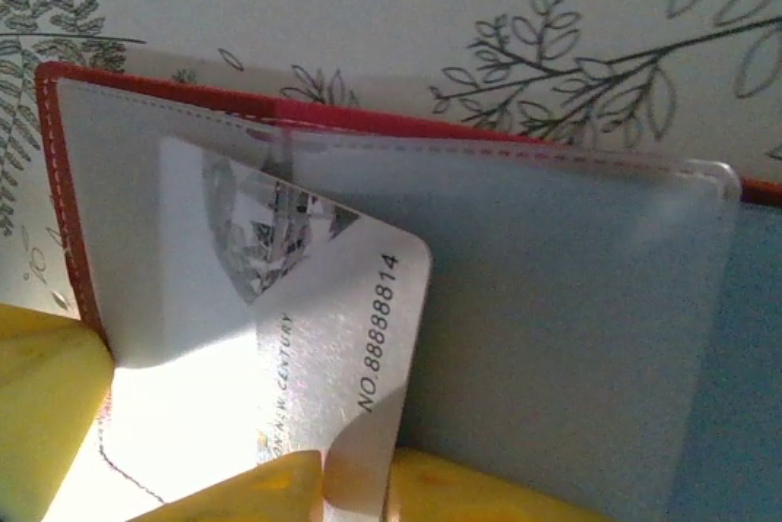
what's the side-to-side gap from the fingers to the whitish credit card 0.4 inches to the left
vertical offset of the whitish credit card from the tool axis in the end effector's frame? 1.2 inches up
how far ahead along the gripper direction is the whitish credit card 0.2 inches
